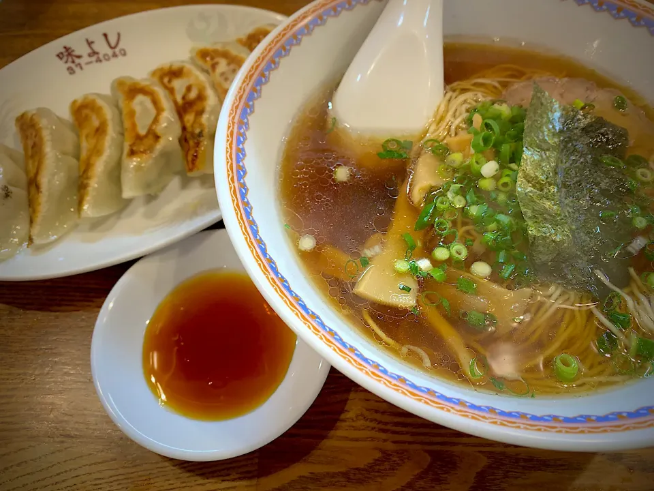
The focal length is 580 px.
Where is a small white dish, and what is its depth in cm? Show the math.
Position in the image: (129, 367)
Endpoints: (115, 285), (258, 447)
Apparent size = √((258 − 115)² + (447 − 285)²) = 216 px
Real size ≈ 9.3 cm
Depth = focal length × real size ÷ apparent size = 580 × 9.3 ÷ 216 = 25.0 cm
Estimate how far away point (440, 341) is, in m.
0.225
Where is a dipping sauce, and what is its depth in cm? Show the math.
Position in the image: (215, 348)
Endpoints: (162, 404), (263, 299)
Apparent size = √((263 − 162)² + (404 − 299)²) = 146 px
Real size ≈ 6.8 cm
Depth = focal length × real size ÷ apparent size = 580 × 6.8 ÷ 146 = 27.0 cm
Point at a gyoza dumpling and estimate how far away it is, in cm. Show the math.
Position in the image: (50, 173)
Endpoints: (44, 108), (54, 239)
Apparent size = √((54 − 44)² + (239 − 108)²) = 131 px
Real size ≈ 6.9 cm
Depth = focal length × real size ÷ apparent size = 580 × 6.9 ÷ 131 = 30.5 cm
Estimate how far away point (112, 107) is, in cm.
32.5
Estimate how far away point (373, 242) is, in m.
0.242
